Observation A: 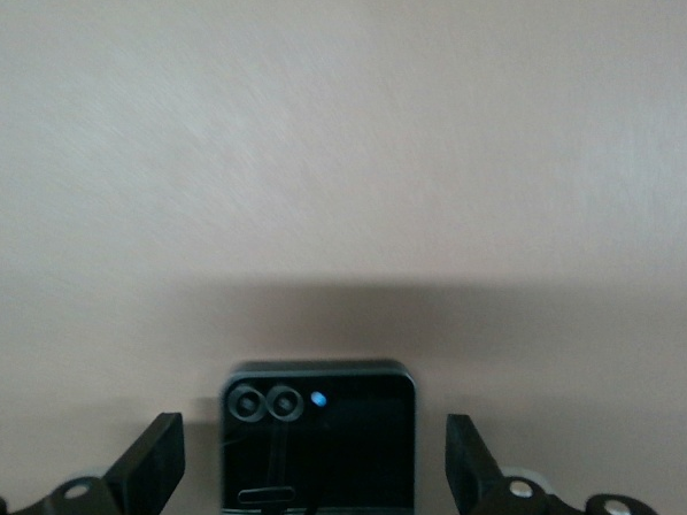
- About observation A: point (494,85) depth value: 6.7 inches
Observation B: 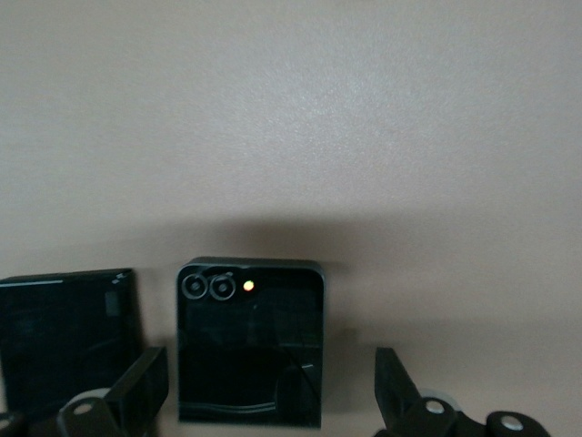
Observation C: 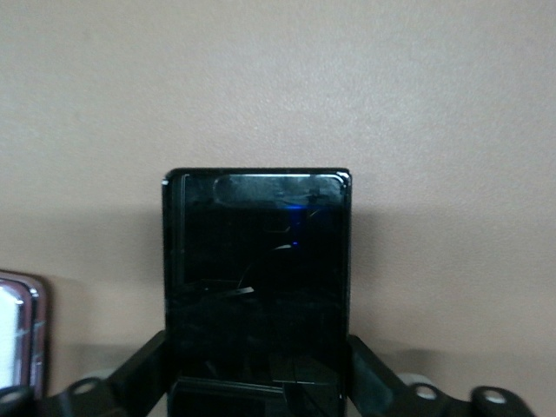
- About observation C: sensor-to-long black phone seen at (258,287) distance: 4.7 inches
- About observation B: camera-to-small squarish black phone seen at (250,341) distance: 6.4 inches
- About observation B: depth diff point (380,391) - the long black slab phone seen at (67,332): -1.4 inches
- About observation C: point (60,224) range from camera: 5.4 inches
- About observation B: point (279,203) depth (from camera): 6.8 inches
